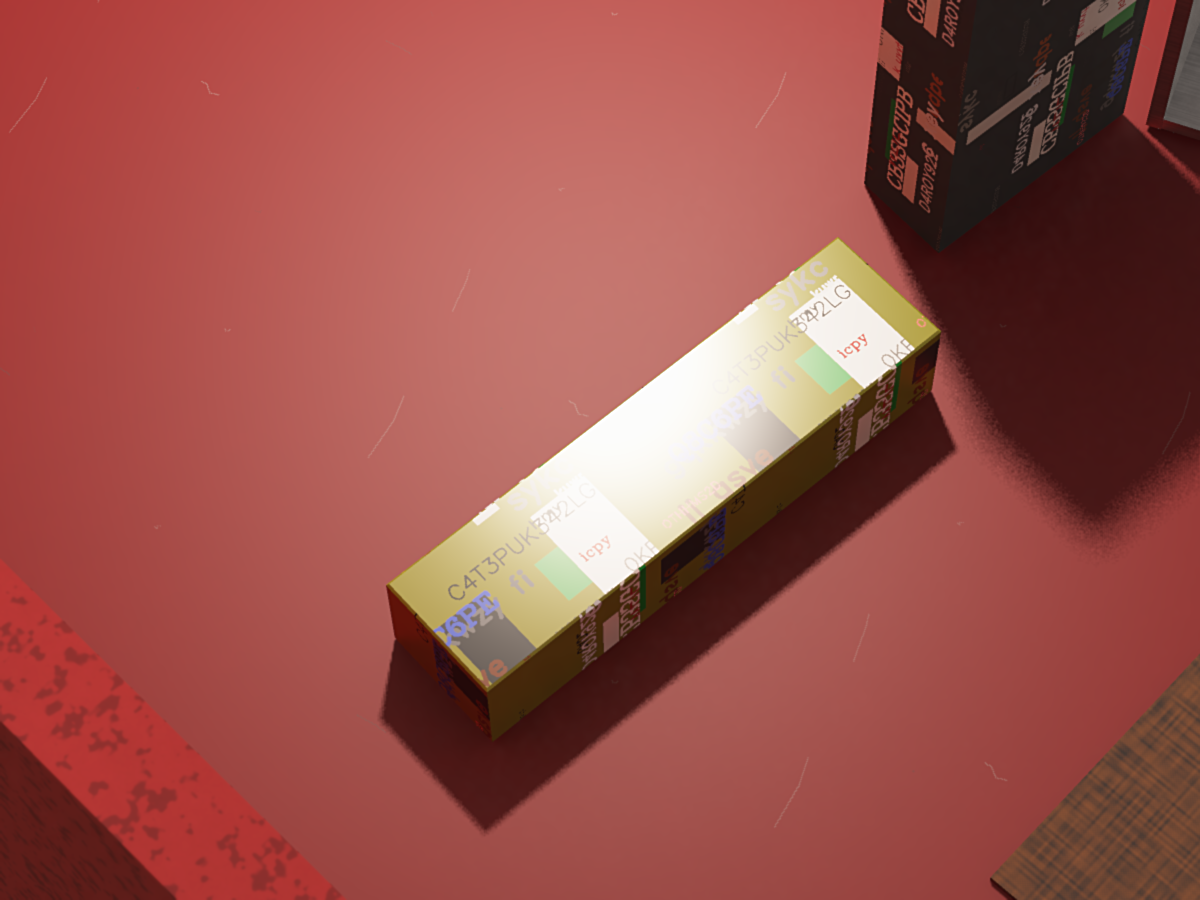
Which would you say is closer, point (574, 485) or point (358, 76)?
point (574, 485)

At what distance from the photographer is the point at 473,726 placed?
3.173 feet

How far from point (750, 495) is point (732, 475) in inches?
0.44

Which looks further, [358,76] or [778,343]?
[358,76]

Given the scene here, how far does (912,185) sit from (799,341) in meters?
0.081

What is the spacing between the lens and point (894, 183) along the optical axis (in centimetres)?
104.2

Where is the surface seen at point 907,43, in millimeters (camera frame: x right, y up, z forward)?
(96, 127, 976)

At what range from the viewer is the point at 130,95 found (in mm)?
1084

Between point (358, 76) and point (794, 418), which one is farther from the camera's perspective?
point (358, 76)

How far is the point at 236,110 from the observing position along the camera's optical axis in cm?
108.0

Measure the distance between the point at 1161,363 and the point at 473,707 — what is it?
25.8 centimetres

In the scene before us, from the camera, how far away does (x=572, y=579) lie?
0.948m

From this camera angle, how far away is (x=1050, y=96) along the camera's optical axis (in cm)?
101.7

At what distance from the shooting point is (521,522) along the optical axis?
0.957 metres

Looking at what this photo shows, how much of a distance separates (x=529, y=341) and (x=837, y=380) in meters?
0.113

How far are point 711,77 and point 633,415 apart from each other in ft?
0.538

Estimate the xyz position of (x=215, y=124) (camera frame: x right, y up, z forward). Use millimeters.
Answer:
(-133, 113, 1078)

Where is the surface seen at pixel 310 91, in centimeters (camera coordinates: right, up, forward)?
(-10.1, 12.5, 108.4)

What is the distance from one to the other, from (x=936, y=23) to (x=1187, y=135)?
0.152 meters

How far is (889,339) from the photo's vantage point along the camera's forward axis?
3.238 ft

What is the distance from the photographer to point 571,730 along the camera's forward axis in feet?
3.169
